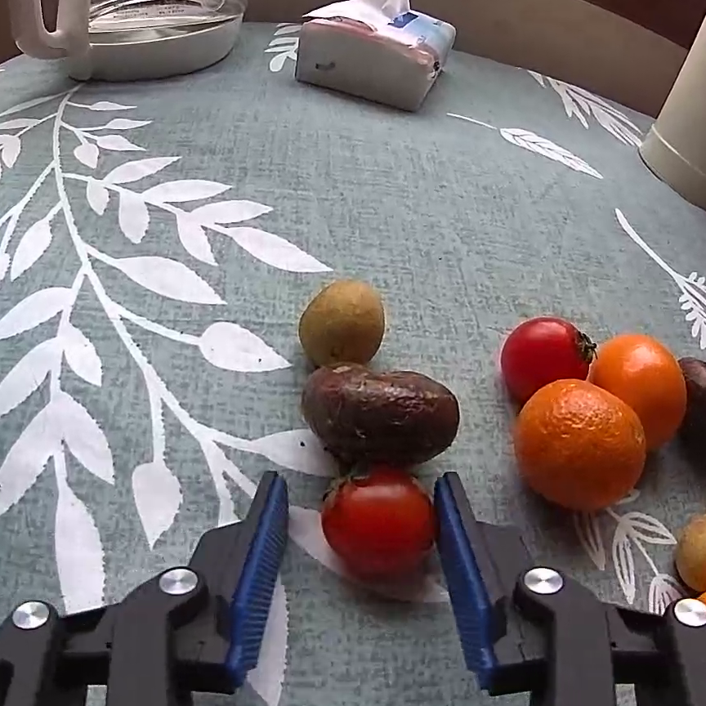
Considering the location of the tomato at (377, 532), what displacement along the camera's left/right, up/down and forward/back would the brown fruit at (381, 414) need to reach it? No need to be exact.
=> Left: 0 cm / down: 3 cm / back: 1 cm.
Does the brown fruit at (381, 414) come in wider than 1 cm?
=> Yes.
